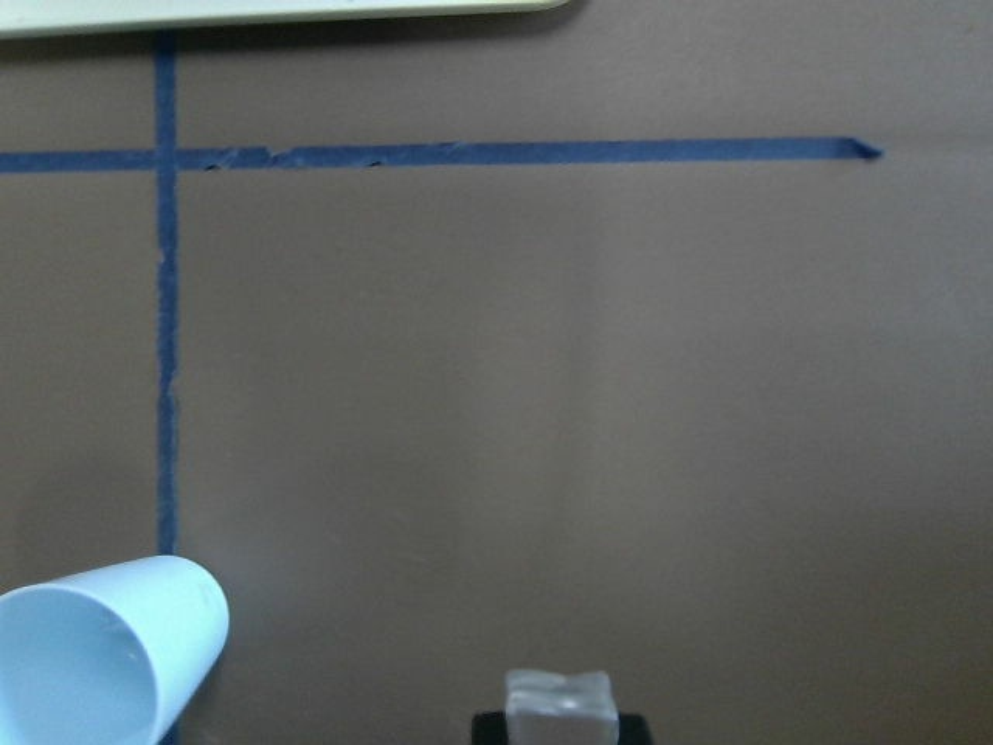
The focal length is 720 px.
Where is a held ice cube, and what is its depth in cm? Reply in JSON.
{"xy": [559, 706], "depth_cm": 15.8}
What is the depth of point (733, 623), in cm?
31.9
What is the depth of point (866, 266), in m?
0.32
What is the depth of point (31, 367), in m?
0.33
